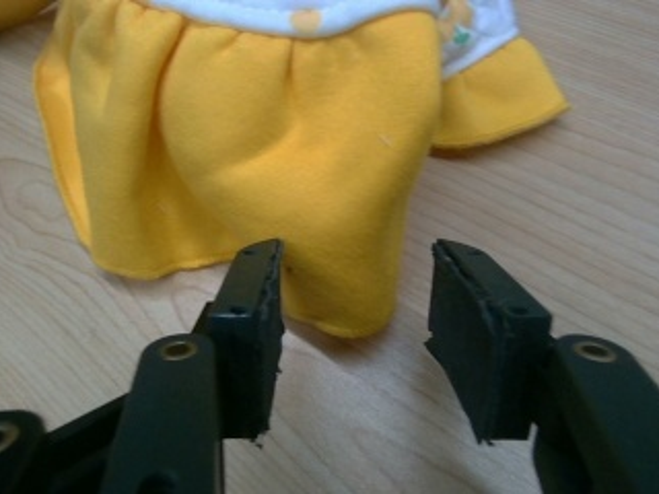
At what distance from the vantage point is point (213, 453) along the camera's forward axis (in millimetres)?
49

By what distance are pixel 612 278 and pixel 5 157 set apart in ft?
0.707

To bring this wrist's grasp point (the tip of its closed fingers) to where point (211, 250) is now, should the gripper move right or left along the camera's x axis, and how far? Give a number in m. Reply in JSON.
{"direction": "left", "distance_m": 0.042}

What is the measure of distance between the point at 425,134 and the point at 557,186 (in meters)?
0.062

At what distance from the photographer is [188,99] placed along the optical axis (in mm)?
119

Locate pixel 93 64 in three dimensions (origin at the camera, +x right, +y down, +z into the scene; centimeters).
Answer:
(-6.6, -5.1, 12.3)

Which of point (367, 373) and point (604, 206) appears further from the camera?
point (604, 206)

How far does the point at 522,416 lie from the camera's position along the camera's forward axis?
2.89 inches

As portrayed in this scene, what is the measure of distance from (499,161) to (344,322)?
0.080 meters

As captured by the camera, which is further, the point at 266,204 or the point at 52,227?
the point at 52,227

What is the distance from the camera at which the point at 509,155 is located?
0.505ft

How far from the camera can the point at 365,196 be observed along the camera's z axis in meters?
0.111

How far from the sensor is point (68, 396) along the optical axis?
122 millimetres

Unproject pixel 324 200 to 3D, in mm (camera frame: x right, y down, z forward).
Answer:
(-1, -11, 102)

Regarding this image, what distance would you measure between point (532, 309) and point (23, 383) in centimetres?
13.4

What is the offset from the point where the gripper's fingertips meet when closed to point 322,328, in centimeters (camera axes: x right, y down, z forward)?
(-0.8, 1.6, 1.1)

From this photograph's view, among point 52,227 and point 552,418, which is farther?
point 52,227

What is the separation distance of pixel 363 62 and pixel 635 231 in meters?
0.099

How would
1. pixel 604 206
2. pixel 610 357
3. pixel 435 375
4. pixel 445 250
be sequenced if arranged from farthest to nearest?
pixel 604 206, pixel 435 375, pixel 445 250, pixel 610 357

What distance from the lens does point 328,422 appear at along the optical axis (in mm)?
115

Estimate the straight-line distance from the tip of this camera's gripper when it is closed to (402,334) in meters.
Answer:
0.026

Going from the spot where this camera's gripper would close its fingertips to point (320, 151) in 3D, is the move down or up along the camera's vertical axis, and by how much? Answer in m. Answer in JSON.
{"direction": "up", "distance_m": 0.028}

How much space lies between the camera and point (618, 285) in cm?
12.9

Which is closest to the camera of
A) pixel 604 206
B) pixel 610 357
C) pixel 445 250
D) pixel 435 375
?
pixel 610 357

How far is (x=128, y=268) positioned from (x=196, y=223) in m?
0.026

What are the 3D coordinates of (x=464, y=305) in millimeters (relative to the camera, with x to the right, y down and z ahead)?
(24, 11, 81)

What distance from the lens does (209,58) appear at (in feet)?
0.390
